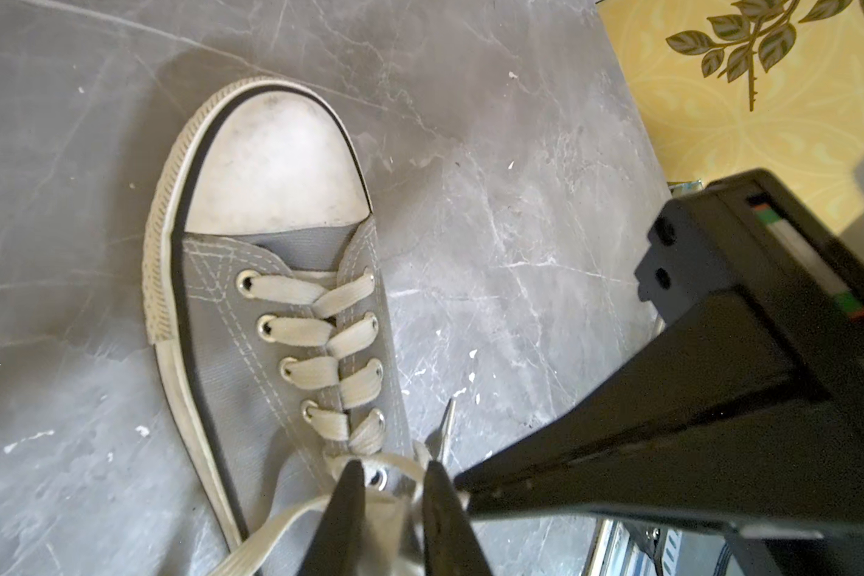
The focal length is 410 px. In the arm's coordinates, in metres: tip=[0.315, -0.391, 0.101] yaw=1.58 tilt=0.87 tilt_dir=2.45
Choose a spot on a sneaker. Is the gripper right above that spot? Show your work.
Sneaker: pixel (280, 309)
Going straight down, the gripper lands at: (278, 425)
Error right in the image: about -0.006 m
Error up in the image: about 0.039 m
Image right, in the arm's axes = (cos(yaw), sin(yaw)) = (cos(1.58), sin(1.58)) = (-0.009, 1.000)
Image up, in the arm's axes = (-sin(yaw), cos(yaw)) = (-1.000, -0.009)
Move = error right * image right + error up * image up = -0.006 * (-0.009, 1.000) + 0.039 * (-1.000, -0.009) = (-0.039, -0.006) m
Goal = tip + move = (0.315, -0.391) + (-0.039, -0.006) = (0.276, -0.397) m
Length of the move = sqrt((-0.039)^2 + (-0.006)^2) = 0.039 m
Lined up (within 0.02 m)? 0.039 >= 0.02, so no
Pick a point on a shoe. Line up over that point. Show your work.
Shoe: pixel (218, 352)
Going straight down, the gripper lands at: (278, 425)
Error right in the image: about -0.023 m
Error up in the image: about 0.025 m
Image right, in the arm's axes = (cos(yaw), sin(yaw)) = (cos(1.58), sin(1.58)) = (-0.009, 1.000)
Image up, in the arm's axes = (-sin(yaw), cos(yaw)) = (-1.000, -0.009)
Move = error right * image right + error up * image up = -0.023 * (-0.009, 1.000) + 0.025 * (-1.000, -0.009) = (-0.025, -0.023) m
Goal = tip + move = (0.315, -0.391) + (-0.025, -0.023) = (0.290, -0.414) m
Length of the move = sqrt((-0.025)^2 + (-0.023)^2) = 0.034 m
Lined up before moving (within 0.02 m)? 0.034 >= 0.02, so no
